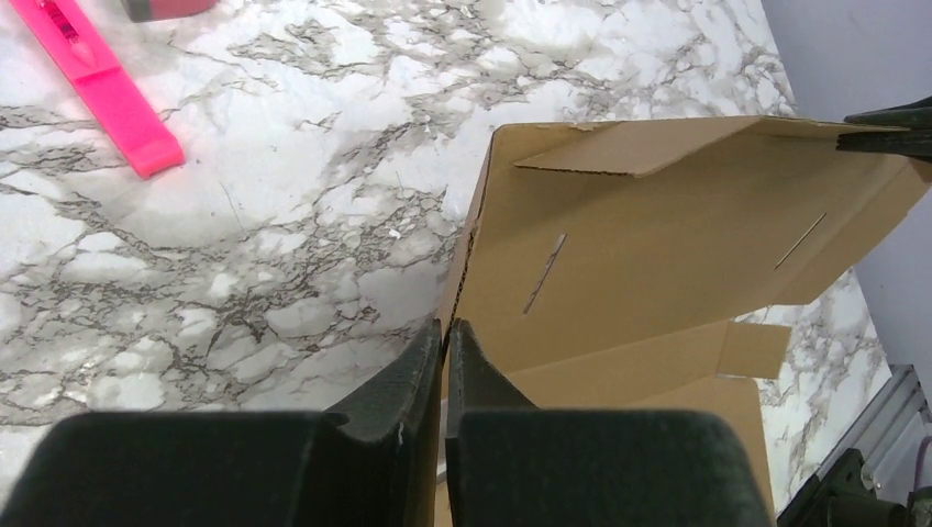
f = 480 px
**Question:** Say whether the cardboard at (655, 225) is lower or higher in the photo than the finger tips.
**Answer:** higher

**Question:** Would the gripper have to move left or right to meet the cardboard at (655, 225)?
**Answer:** right

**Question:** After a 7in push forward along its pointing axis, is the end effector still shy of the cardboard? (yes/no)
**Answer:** no

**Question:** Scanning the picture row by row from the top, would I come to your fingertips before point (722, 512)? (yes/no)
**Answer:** yes

